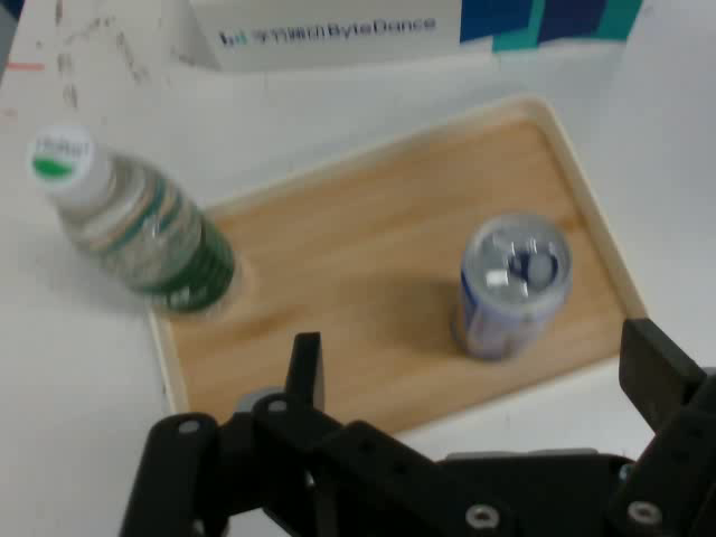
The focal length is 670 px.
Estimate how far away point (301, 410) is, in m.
0.134
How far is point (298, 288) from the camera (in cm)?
44.8
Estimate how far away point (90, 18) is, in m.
0.538
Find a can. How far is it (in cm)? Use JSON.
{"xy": [509, 284], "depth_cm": 31.6}
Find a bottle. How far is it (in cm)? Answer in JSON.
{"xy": [140, 231], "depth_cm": 33.1}
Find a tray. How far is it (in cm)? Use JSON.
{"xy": [369, 258], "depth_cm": 44.9}
